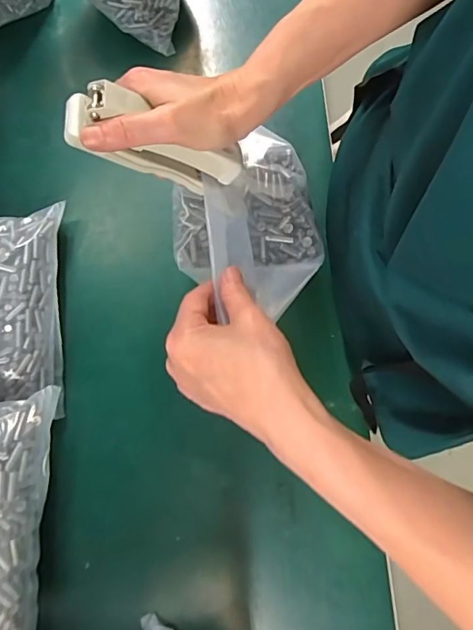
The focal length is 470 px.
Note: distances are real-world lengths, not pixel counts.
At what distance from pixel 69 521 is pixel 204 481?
0.116m

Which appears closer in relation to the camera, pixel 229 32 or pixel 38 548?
pixel 38 548

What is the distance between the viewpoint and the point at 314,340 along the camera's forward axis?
44.0cm

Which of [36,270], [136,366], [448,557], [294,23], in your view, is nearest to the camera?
[448,557]

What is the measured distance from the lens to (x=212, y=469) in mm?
434

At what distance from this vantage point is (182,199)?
0.372m

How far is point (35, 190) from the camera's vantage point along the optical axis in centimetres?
47.1

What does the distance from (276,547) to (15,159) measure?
1.461ft

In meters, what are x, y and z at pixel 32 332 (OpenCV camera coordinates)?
(-0.174, 0.010, 0.414)

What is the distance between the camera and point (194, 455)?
0.438 meters

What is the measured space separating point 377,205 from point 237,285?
0.343 ft

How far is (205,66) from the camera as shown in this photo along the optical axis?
0.475 m

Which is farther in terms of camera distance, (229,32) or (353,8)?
(229,32)

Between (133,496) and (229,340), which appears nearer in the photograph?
(229,340)

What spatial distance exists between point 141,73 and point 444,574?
30.9 centimetres

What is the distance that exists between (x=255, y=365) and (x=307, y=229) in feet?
0.474

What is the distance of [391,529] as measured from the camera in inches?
9.52

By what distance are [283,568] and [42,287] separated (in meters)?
0.312

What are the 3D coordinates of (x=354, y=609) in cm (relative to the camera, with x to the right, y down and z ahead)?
(9.7, 23.3, 43.5)

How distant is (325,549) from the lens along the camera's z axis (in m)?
0.440

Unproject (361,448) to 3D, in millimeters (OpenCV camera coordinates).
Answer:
(63, 63, 252)

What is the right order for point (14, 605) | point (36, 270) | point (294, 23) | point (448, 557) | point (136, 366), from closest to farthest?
point (448, 557)
point (294, 23)
point (14, 605)
point (36, 270)
point (136, 366)

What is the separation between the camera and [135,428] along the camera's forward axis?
0.447m
